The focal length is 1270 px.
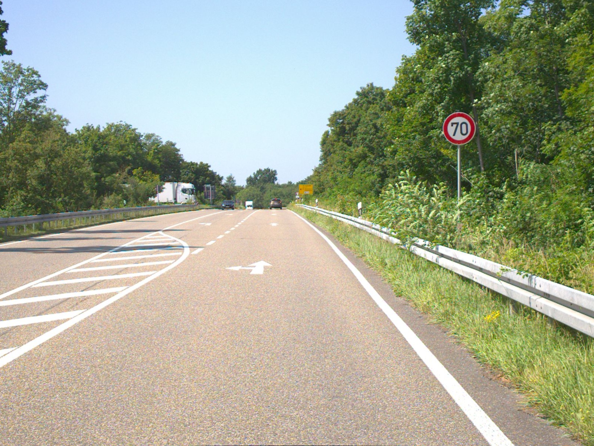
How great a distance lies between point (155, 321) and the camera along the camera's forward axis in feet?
50.6

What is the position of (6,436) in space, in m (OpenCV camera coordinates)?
(-1.84, 1.34, 8.04)

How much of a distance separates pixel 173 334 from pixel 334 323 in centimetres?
215

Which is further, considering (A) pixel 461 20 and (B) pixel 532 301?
(A) pixel 461 20

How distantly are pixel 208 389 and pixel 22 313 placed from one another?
6948 mm

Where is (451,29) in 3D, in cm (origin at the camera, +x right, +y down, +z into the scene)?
(507, -629, 4167)

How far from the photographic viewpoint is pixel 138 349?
41.1 ft

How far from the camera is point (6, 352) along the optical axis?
12231 mm

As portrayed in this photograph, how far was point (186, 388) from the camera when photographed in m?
10.0

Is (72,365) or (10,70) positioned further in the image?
(10,70)

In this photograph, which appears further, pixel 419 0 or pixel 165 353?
pixel 419 0

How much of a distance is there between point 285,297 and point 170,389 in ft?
29.4

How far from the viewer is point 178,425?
332 inches

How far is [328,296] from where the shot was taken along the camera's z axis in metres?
19.4

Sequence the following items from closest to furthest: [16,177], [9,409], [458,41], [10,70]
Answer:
[9,409], [458,41], [16,177], [10,70]

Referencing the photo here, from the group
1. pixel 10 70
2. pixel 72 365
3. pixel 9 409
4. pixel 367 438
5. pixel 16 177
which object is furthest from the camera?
pixel 10 70

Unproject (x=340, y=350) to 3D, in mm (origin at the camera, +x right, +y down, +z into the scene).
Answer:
(428, 1252, 12570)

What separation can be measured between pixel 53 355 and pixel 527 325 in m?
4.46

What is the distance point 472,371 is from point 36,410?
393cm

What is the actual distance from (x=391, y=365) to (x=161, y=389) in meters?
2.36

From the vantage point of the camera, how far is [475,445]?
786 cm

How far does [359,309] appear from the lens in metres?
17.1

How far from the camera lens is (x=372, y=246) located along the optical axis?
103 ft
